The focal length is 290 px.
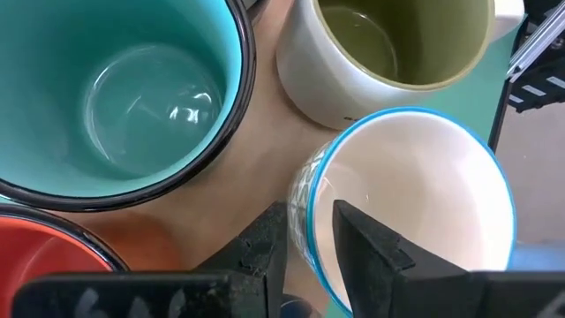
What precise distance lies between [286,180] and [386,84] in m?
0.100

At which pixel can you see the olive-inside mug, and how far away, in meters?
(398, 44), 0.227 meters

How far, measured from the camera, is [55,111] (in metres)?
0.145

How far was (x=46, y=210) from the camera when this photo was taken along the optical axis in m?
0.103

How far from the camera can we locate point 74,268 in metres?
0.167

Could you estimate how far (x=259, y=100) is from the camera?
20.5cm

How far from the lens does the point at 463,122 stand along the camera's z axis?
399 millimetres

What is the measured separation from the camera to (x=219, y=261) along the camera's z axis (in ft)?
0.201

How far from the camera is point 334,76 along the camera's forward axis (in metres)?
0.144

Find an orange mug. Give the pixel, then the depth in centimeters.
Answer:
[35, 256], 15.9 centimeters

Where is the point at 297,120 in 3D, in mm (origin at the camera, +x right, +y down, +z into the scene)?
(9, -30, 209)

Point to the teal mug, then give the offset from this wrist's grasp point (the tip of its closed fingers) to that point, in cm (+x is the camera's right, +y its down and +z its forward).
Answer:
[132,88], offset (-10.7, -6.6, 7.2)

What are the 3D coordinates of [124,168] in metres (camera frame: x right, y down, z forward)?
(-0.100, 0.004, 0.177)

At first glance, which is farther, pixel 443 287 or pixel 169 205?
pixel 169 205

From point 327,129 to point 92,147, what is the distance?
0.154m

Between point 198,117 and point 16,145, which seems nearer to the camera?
point 16,145

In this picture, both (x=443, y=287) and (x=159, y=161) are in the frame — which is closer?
(x=443, y=287)

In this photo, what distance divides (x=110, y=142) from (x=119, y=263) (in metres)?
0.106

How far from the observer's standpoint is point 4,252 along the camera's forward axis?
13.6 cm

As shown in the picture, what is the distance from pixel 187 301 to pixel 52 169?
0.367 ft
